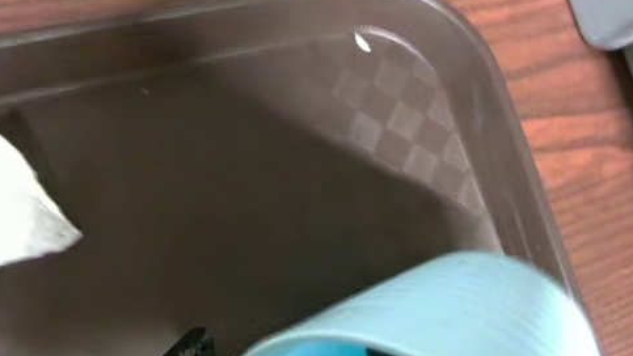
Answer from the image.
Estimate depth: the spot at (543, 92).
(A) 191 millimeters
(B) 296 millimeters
A
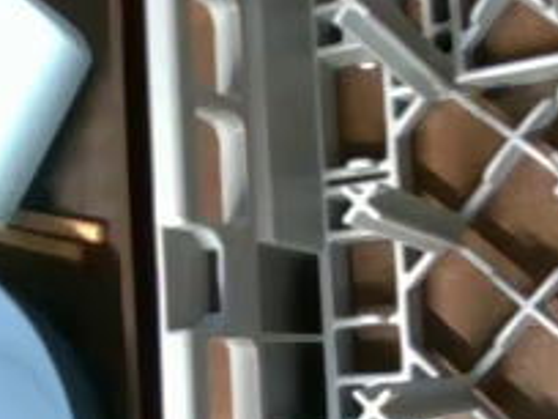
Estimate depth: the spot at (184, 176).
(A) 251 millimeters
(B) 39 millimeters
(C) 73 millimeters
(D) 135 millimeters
A
